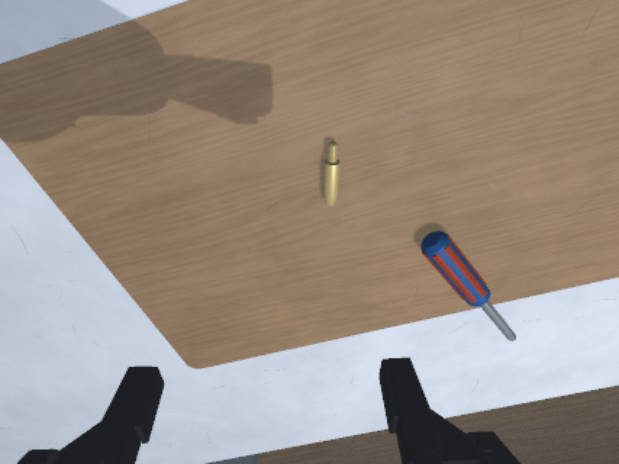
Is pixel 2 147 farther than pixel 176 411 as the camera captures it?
No

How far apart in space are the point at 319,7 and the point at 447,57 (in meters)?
0.07

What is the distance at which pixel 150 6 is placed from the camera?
0.18m

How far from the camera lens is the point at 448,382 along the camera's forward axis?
1.200 feet

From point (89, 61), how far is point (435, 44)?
0.533 feet

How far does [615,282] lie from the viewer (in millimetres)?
294

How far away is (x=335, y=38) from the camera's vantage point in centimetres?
18.6

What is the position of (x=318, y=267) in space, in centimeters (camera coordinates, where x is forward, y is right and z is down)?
(27.1, 0.6, 2.4)

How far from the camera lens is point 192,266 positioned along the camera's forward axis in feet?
0.87

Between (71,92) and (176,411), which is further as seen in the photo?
(176,411)

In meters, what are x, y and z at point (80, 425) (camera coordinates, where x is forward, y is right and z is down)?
(0.381, -0.217, 0.184)

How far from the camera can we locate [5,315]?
0.29 meters

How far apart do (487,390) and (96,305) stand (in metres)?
0.35

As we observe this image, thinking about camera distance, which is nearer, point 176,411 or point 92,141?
point 92,141

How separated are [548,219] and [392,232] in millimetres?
102

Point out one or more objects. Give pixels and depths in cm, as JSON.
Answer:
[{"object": "plug", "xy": [331, 174], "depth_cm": 21.9}, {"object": "screwdriver", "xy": [461, 276], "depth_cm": 25.6}]

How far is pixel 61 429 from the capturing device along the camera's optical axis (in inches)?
15.14

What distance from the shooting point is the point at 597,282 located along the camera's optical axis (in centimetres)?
29.4
